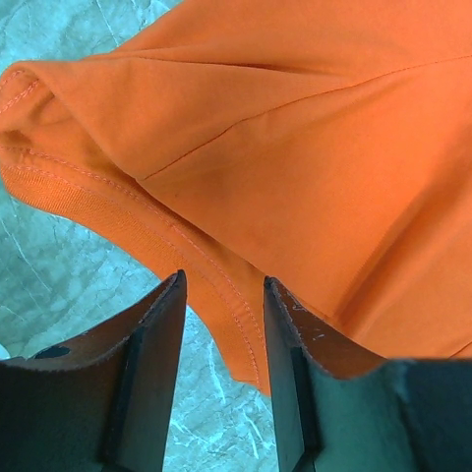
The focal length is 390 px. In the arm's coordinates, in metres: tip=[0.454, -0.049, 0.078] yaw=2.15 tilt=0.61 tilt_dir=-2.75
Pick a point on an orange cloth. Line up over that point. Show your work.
Orange cloth: pixel (355, 149)
Going straight down, the gripper lands at: (215, 240)
Offset right in the picture ≈ 0.074 m
Offset up in the picture ≈ 0.047 m
Picture right, in the arm's axes = (cos(yaw), sin(yaw)) = (cos(2.15), sin(2.15)) = (-0.547, 0.837)
Picture up, in the arm's axes = (-sin(yaw), cos(yaw)) = (-0.837, -0.547)
Move = offset right × picture right + offset up × picture up = 0.074 × (-0.547, 0.837) + 0.047 × (-0.837, -0.547) = (-0.080, 0.036) m
Goal = tip + move = (0.454, -0.049) + (-0.080, 0.036) = (0.374, -0.013) m
Length of the move = √((-0.080)² + 0.036²) = 0.088 m
Lined up to begin with (within 0.02 m)? 0.088 ≥ 0.02, so no
